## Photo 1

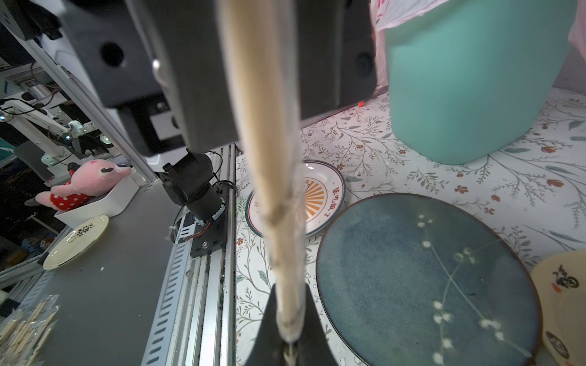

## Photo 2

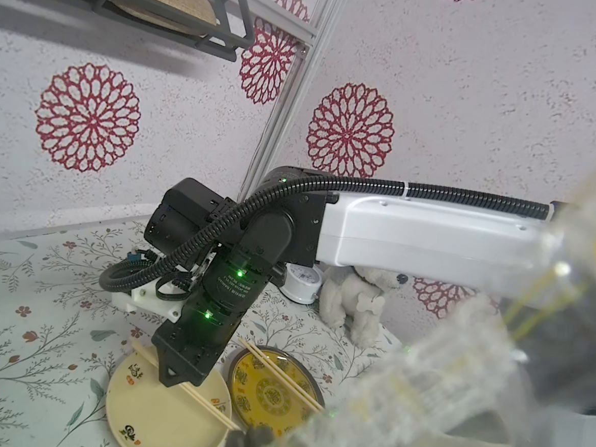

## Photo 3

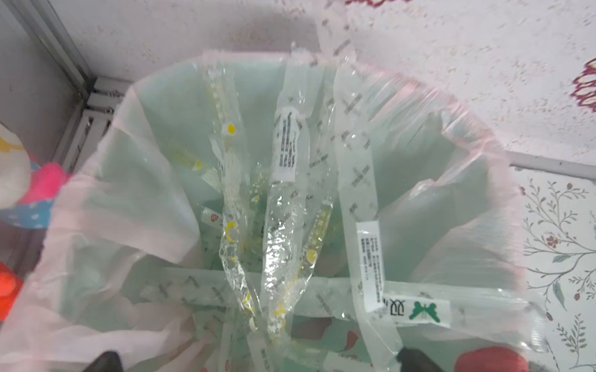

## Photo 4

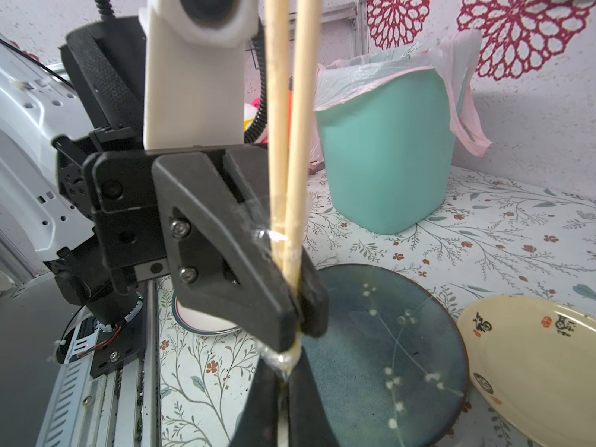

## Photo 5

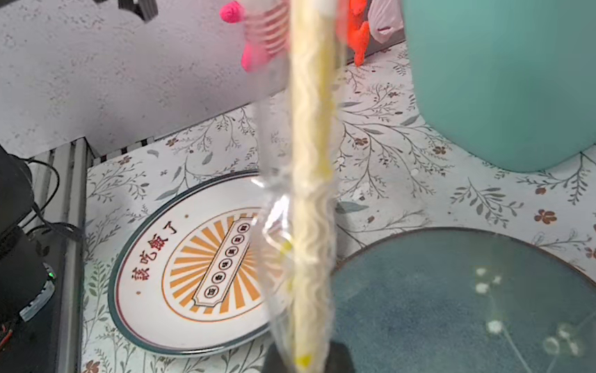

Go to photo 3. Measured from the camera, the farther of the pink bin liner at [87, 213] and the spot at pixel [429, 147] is the spot at pixel [429, 147].
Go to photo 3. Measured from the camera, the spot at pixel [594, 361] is 40.2 cm away.
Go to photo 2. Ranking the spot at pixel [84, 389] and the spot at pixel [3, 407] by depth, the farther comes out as the spot at pixel [84, 389].
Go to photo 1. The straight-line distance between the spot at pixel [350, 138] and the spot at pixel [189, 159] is 37.2 cm.
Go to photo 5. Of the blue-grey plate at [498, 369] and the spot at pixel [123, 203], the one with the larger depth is the spot at pixel [123, 203].
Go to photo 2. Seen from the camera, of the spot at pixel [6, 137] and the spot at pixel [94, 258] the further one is the spot at pixel [94, 258].
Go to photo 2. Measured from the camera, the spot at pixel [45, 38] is 42.3 cm away.
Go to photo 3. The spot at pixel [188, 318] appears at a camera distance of 20.0 cm.
